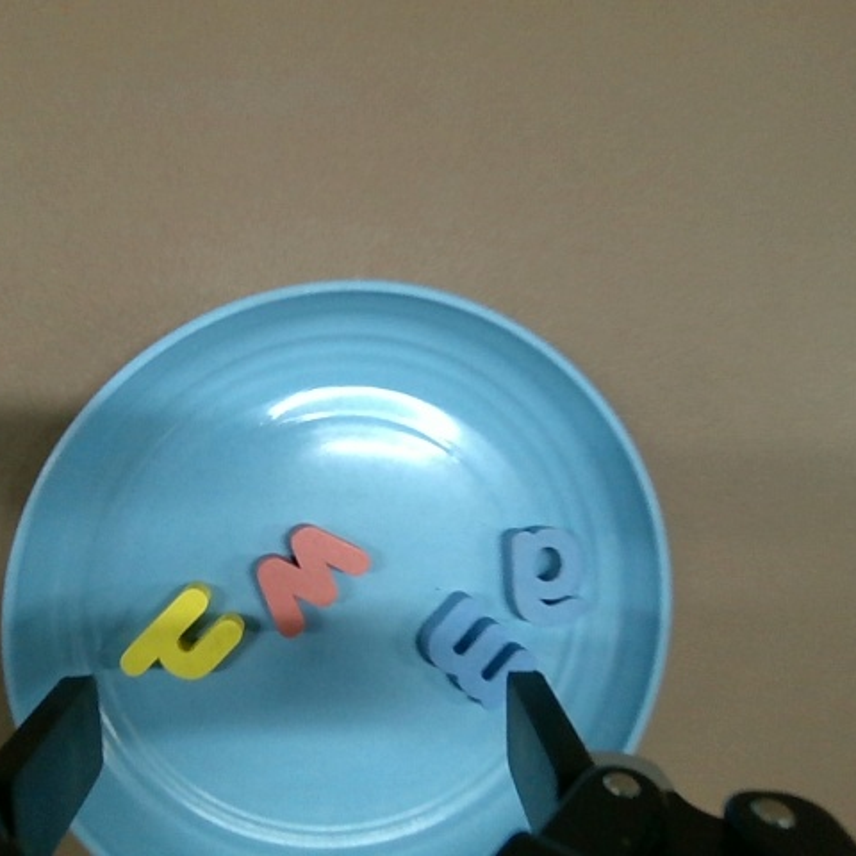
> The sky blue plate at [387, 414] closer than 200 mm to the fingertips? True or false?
true
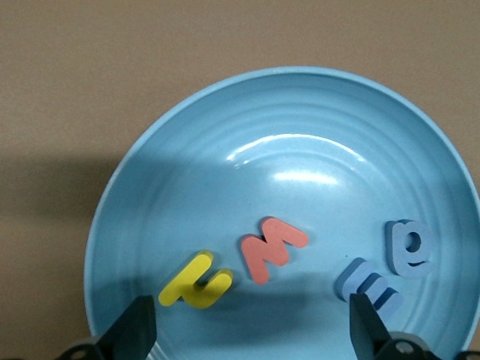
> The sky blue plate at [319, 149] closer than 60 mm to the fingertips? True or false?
false
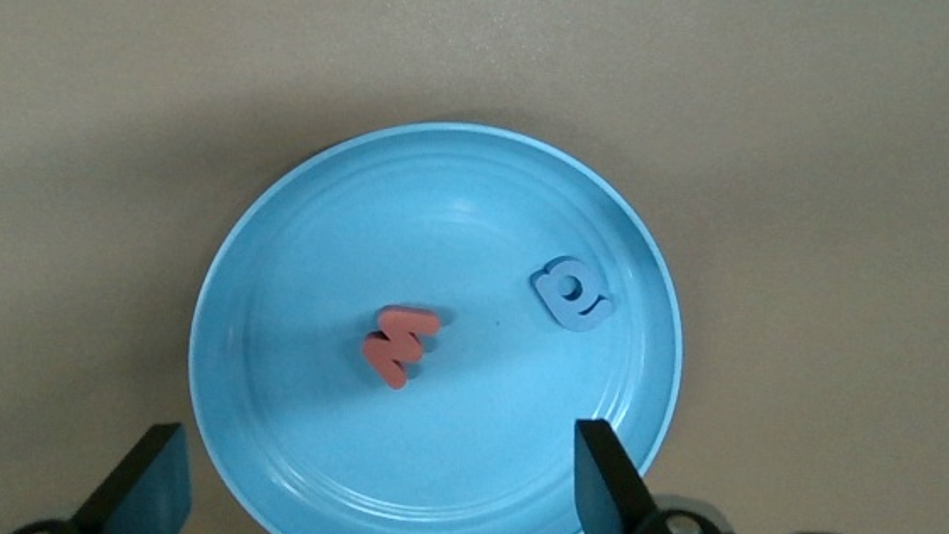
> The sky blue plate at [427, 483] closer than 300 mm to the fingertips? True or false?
true
